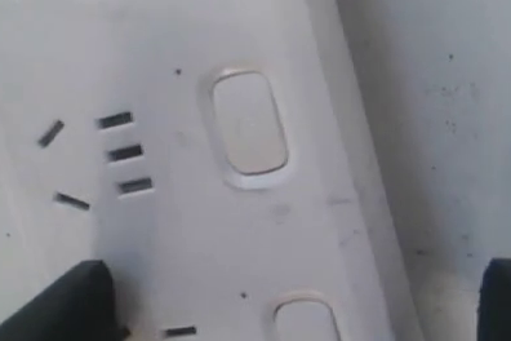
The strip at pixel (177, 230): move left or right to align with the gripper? right
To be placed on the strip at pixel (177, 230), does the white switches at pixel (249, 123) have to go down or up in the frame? down
